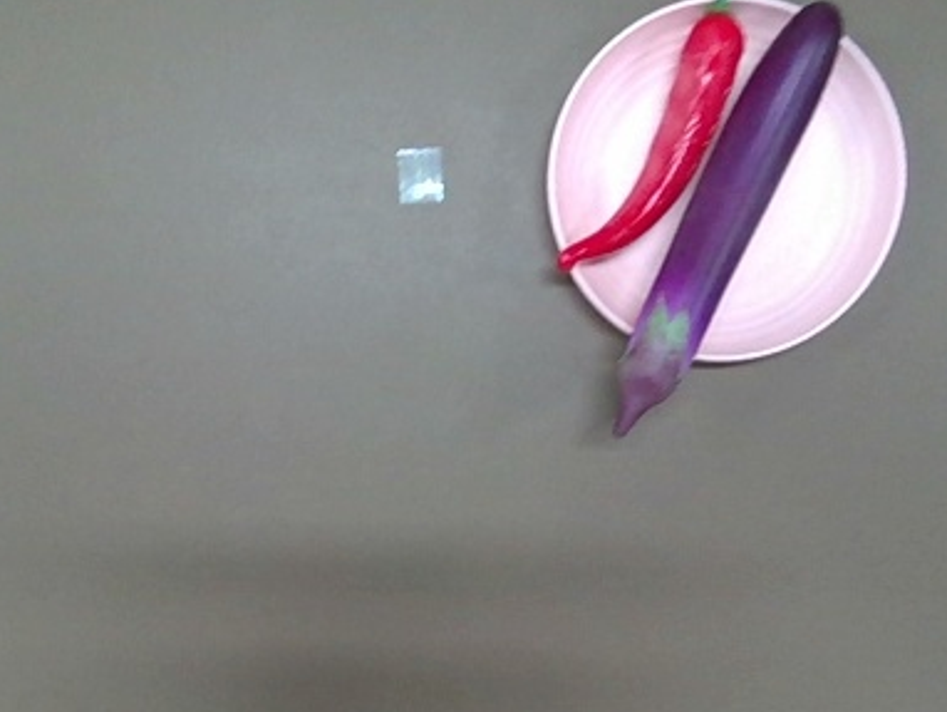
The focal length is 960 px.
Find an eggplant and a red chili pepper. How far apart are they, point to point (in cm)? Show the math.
Eggplant: at (764, 130), depth: about 50.0 cm
Red chili pepper: at (707, 63), depth: about 51.4 cm
Offset in the image plane: about 4.8 cm
Depth offset = 51.4 - 50.0 = 1.4 cm
Straight-line distance = sqrt(offset in the image plane^2 + depth offset^2) = sqrt(4.8^2 + 1.4^2) = 5.0 cm
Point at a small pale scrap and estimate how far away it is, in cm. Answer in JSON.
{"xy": [422, 182], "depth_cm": 54.9}
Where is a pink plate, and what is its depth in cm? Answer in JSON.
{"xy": [824, 236], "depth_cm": 54.2}
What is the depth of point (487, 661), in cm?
58.0
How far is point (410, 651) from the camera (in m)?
0.580
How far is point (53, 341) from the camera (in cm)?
56.0
